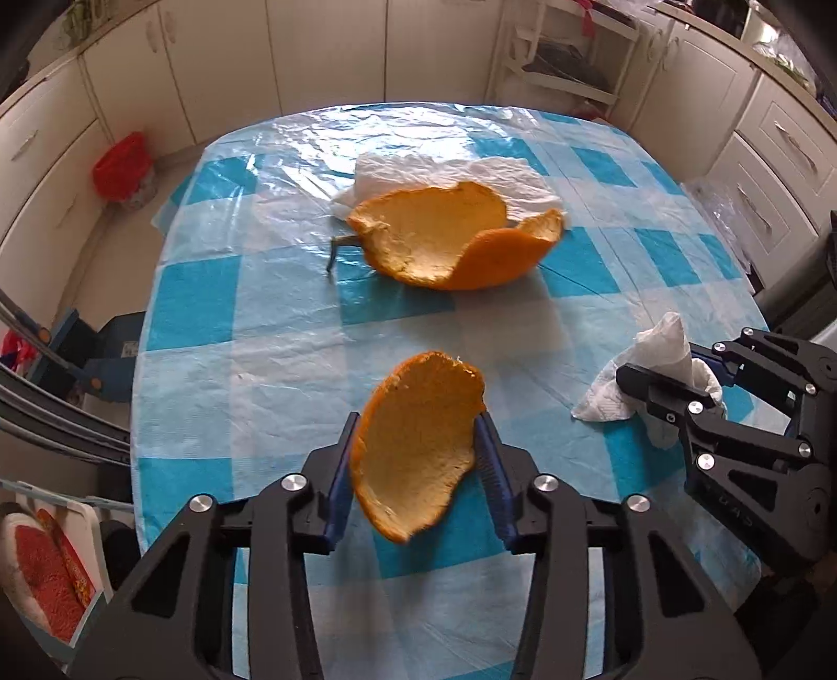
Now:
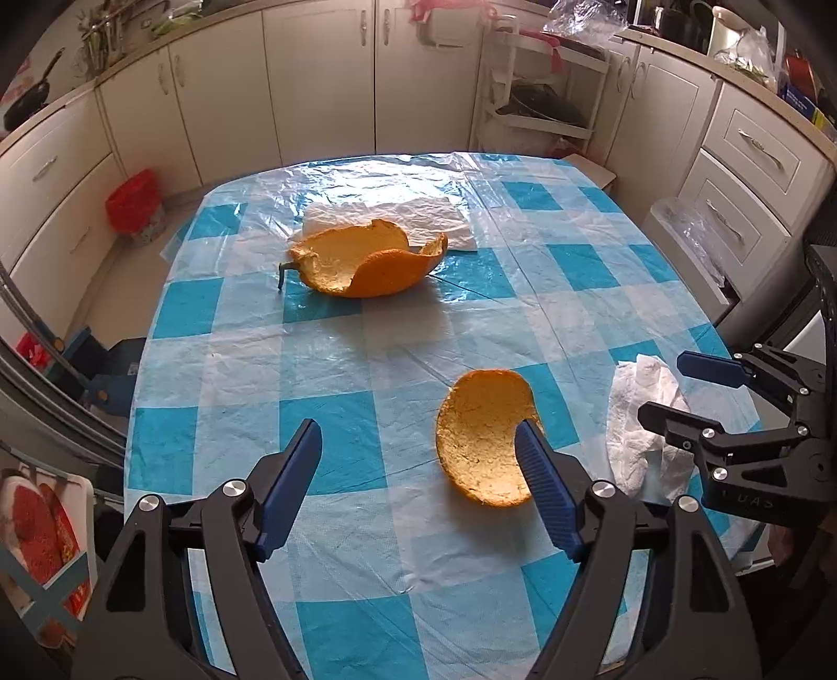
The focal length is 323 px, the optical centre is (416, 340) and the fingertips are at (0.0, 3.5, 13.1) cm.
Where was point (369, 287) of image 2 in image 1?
[473, 278]
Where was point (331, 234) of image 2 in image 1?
[401, 197]
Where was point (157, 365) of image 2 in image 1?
[159, 394]
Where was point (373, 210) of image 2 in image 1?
[443, 167]
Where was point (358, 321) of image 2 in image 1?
[452, 323]
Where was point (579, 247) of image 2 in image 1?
[661, 234]
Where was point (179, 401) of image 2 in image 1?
[201, 449]
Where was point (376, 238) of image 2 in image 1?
[462, 206]
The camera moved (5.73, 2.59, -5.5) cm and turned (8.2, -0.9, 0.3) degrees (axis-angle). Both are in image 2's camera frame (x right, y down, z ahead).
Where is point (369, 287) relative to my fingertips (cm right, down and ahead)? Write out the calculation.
Match in image 1: (473, 278)
Lens distortion: small
Corrected for the turn = (473, 278) rotated by (-8.2, 0.9, -0.3) degrees = (477, 325)
Parallax in x = 477 - 369 = 108 px
Pixels from centre = 477 - 416 = 61 px
Depth = (focal length * move right - pixels from centre * move ahead) / parallax = (323 * 5.73 - 61 * (-5.5)) / 108 = (1850.79 - (-335.5)) / 108 = 2186.29 / 108 = 20.2 cm
Right of the camera = (x - centre x) * depth / focal length = (369 - 416) * 20.2 / 323 = -2.9 cm
Down from the camera = (y - centre y) * depth / focal length = (287 - 340) * 20.2 / 323 = -3.3 cm
From the fingertips = (right, down, depth) - fingertips = (-2.9, -3.3, 20.2) - (0.0, 3.5, 13.1) = (-2.9, -6.8, 7.1) cm
If I closed now, would that point be between the fingertips? no
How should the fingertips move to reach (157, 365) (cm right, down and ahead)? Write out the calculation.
Match in image 1: (159, 394)
Lens distortion: large, but it mostly cancels out here
Corrected for the turn = (159, 394) rotated by (-8.2, 0.9, -0.3) degrees = (159, 443)
Parallax in y = 443 - 365 = 78 px
Pixels from centre = 443 - 340 = 103 px
Depth = (focal length * move down - pixels from centre * move ahead) / parallax = (323 * 2.59 - 103 * (-5.5)) / 78 = (836.57 - (-566.5)) / 78 = 1403.07 / 78 = 18.0 cm
Right of the camera ≈ -19.0 cm
Down from the camera ≈ 1.9 cm
From the fingertips = (right, down, depth) - fingertips = (-19.0, 1.9, 18.0) - (0.0, 3.5, 13.1) = (-19.0, -1.6, 4.9) cm
If I closed now, would that point be between the fingertips? no
